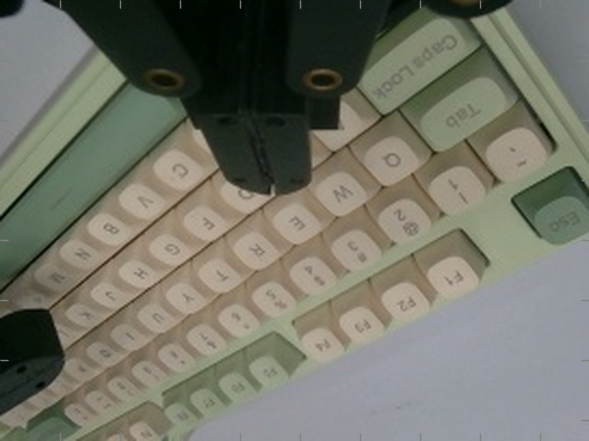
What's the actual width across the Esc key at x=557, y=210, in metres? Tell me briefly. Best guess: 0.020 metres.
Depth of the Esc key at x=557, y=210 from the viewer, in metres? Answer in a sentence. The camera is 0.136 metres from the Esc key at x=557, y=210.
